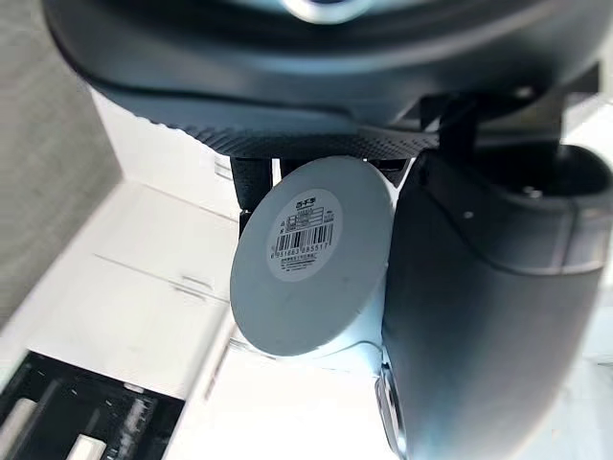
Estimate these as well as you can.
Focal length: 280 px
Point <227, 126> lies at roughly 6.4 centimeters from the camera.
Looking at point <368, 216> and point <72, 362>, the one further back is point <72, 362>.
The camera sees point <548, 291> at a depth of 4.2 centimeters.
By my estimate, point <86, 217> is 129.5 centimeters from the camera.
Measured from the camera, point <119, 373> is 110.6 centimeters away.
